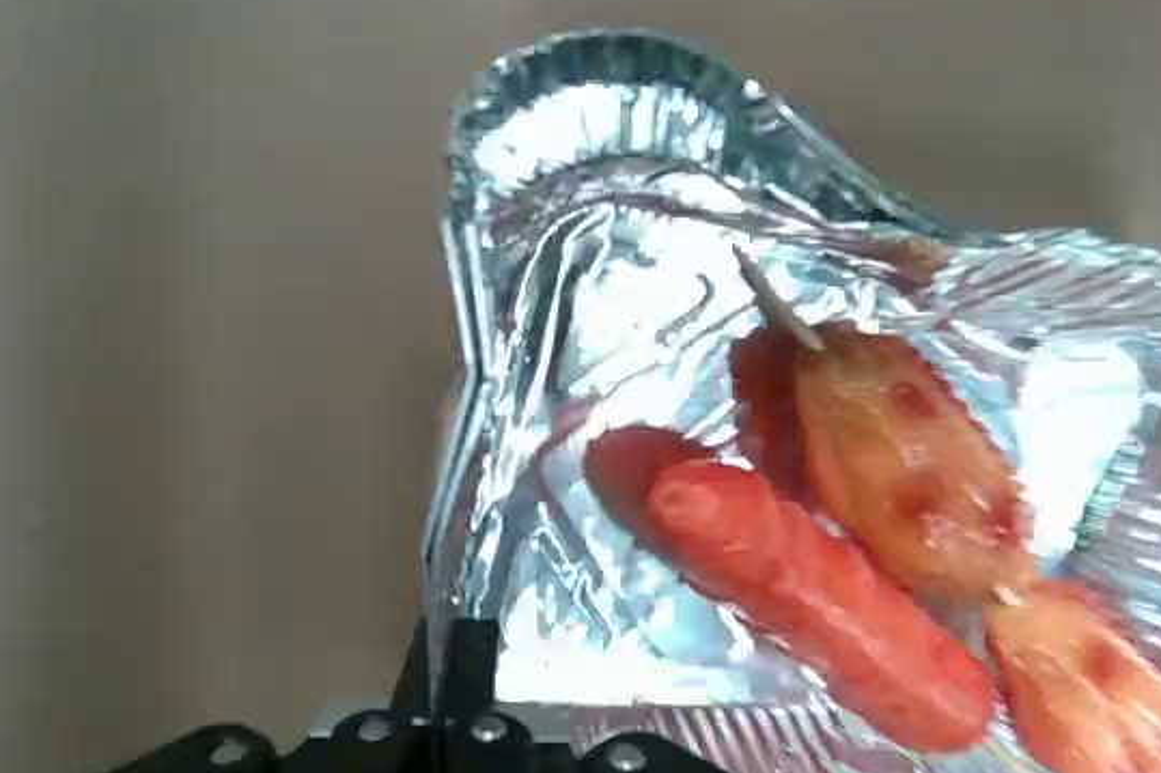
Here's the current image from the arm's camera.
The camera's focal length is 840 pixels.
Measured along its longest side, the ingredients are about 8 cm.
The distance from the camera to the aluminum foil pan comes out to 17 cm.
